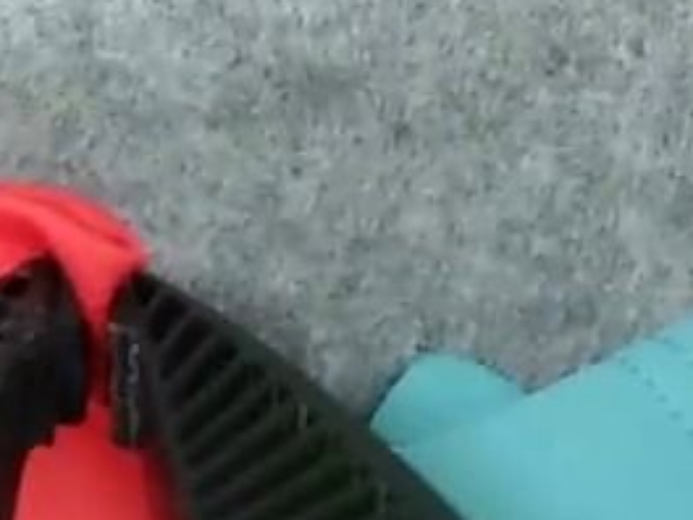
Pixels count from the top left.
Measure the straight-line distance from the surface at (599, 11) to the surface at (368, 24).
About 1.3in apart.
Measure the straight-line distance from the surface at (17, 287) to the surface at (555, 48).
About 3.2in apart.
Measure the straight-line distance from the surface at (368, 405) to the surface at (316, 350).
About 0.4in apart.
